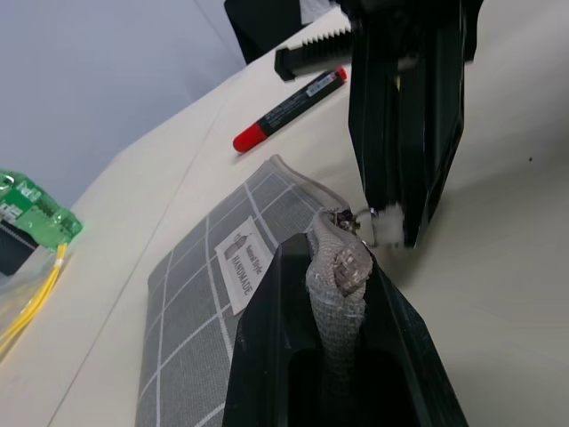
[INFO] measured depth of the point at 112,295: 29.9 centimetres
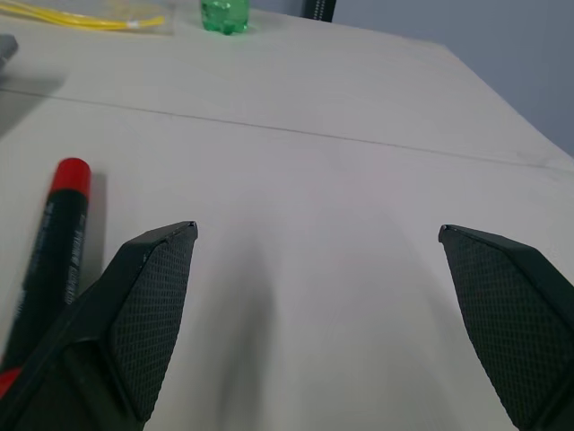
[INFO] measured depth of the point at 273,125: 30.5 centimetres
